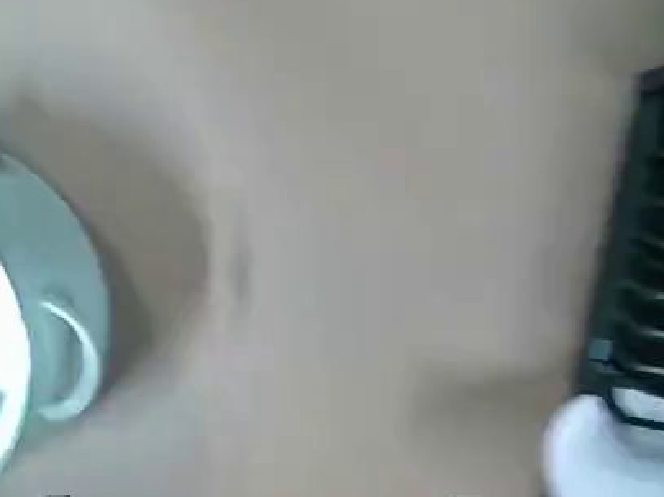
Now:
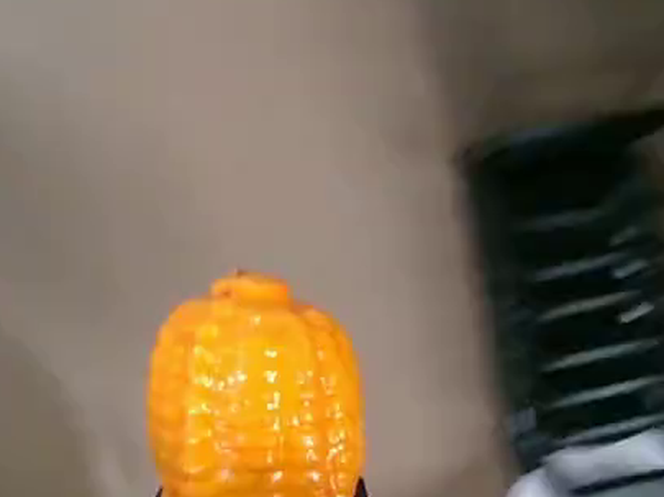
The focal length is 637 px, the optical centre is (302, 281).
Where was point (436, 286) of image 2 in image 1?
[568, 198]
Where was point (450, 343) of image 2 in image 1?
[560, 256]
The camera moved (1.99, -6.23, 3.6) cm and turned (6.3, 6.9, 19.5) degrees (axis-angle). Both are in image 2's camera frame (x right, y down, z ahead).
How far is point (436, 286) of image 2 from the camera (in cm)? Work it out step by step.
Same point in image 1: (568, 198)
Lens distortion: small
Corrected for the turn = (568, 198) rotated by (-6.3, -6.9, -19.5) degrees = (451, 202)
Shift in y = 202 - 286 = -84 px
Pixels from centre = 202 - 281 = -79 px
Depth = (focal length · move down - pixels from centre · move ahead) / shift = (637 · (-6.23) - (-79) · 3.6) / (-84) = (-3968.51 - (-284.4)) / (-84) = -3684.11 / (-84) = 43.9 cm
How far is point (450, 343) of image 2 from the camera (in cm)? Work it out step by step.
Same point in image 1: (560, 256)
Lens distortion: small
Corrected for the turn = (560, 256) rotated by (-6.3, -6.9, -19.5) degrees = (464, 256)
Shift in y = 256 - 343 = -87 px
Pixels from centre = 256 - 281 = -25 px
Depth = (focal length · move down - pixels from centre · move ahead) / shift = (637 · (-6.23) - (-25) · 3.6) / (-87) = (-3968.51 - (-90)) / (-87) = -3878.51 / (-87) = 44.6 cm
